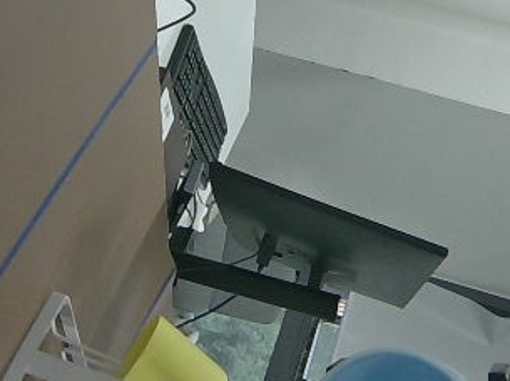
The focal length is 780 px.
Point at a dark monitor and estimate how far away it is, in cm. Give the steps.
Location: (346, 249)
Edges: (218, 208), (421, 285)
Apparent size = sqrt((421 - 218)^2 + (285 - 208)^2) = 217 px
Physical size ≈ 31.3 cm
Depth = focal length * physical size / apparent size = 780 * 31.3 / 217 = 112.5 cm
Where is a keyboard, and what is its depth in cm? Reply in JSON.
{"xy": [198, 107], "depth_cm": 129.8}
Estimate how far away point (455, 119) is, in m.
2.390
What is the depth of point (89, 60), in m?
0.632
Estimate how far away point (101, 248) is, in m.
0.776
